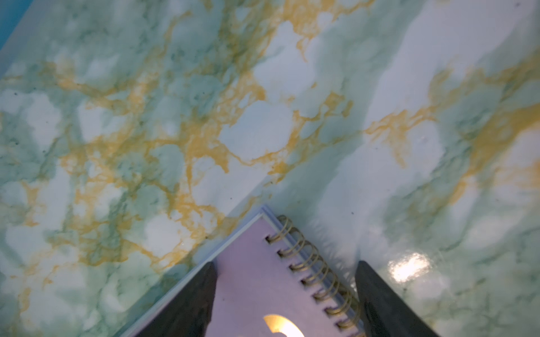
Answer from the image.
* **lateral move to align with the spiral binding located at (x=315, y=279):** 0.018 metres right
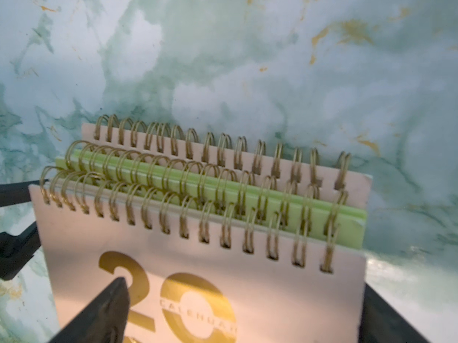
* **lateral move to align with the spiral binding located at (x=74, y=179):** 0.076 metres left
